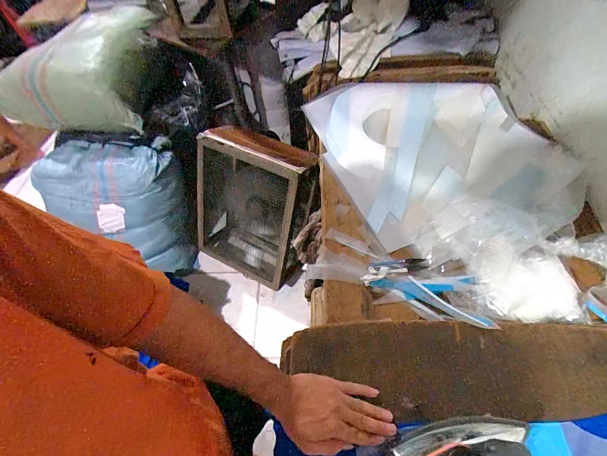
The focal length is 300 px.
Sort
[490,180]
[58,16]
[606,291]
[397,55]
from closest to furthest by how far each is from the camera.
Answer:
[606,291] < [490,180] < [397,55] < [58,16]

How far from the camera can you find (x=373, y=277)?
0.603 meters

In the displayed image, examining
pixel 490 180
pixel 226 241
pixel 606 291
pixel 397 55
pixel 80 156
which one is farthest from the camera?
pixel 226 241

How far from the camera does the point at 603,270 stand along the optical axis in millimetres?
576

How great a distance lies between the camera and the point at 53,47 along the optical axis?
107.3 centimetres

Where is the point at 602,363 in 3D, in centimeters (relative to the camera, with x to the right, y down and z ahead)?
(48.6, 22.1, 48.1)

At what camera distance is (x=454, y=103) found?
0.832 metres

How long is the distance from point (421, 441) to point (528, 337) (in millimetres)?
257

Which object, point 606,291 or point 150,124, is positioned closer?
point 606,291

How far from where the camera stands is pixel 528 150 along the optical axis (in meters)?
0.739

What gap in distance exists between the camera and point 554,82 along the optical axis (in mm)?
782

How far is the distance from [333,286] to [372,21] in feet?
3.084

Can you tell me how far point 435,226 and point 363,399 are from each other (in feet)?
1.268

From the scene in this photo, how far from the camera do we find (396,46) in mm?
981

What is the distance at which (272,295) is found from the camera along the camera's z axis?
1.398 meters

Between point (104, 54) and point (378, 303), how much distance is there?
48.17 inches

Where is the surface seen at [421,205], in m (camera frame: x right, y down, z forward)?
(0.273, -0.053, 0.683)

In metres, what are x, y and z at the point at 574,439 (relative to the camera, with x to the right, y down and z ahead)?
(0.396, 0.308, 0.432)

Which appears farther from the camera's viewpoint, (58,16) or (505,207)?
(58,16)

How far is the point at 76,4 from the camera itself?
5.996 feet

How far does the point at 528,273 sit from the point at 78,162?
1.486 meters

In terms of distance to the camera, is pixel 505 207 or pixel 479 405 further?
pixel 505 207

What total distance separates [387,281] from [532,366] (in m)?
0.262
